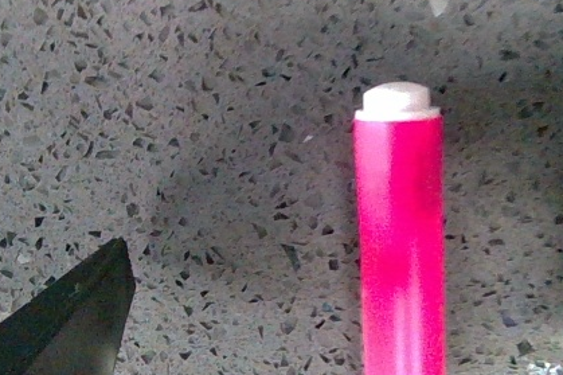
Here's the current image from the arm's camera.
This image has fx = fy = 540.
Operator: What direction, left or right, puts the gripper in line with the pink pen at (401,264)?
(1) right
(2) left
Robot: (1) right
